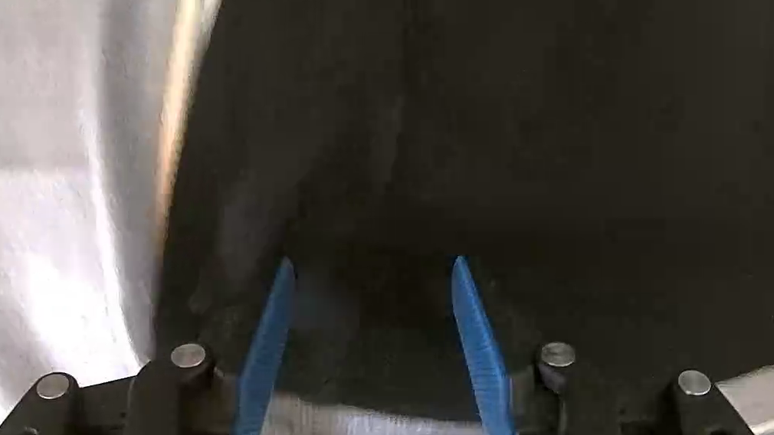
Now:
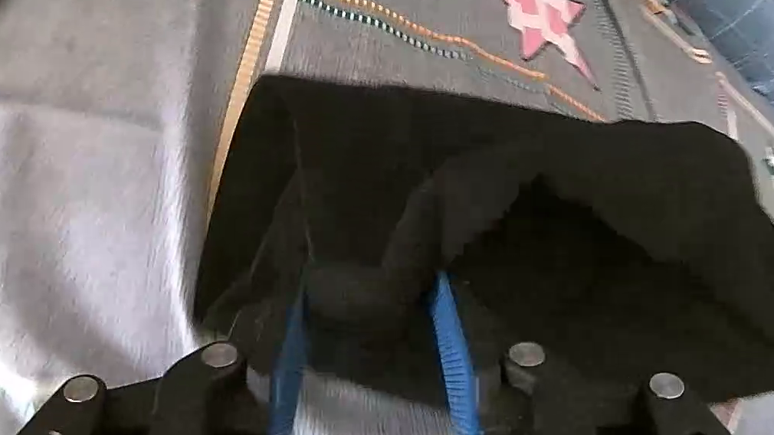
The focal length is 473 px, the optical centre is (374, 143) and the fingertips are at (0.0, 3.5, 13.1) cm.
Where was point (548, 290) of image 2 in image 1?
[590, 277]
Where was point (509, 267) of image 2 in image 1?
[545, 264]
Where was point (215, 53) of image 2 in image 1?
[140, 54]
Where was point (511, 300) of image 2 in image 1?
[546, 295]
